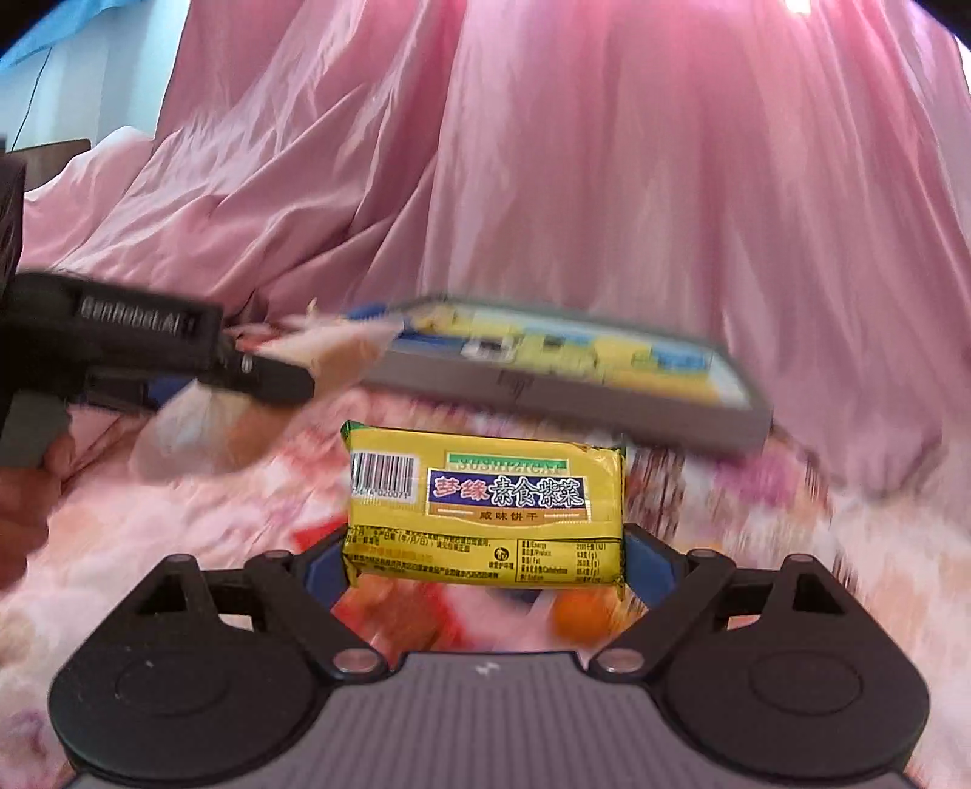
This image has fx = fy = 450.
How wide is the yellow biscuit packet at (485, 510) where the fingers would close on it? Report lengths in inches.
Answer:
around 1.7 inches
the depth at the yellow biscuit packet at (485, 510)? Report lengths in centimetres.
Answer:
around 12.2 centimetres
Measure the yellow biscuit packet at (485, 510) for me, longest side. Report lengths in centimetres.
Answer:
around 7.8 centimetres
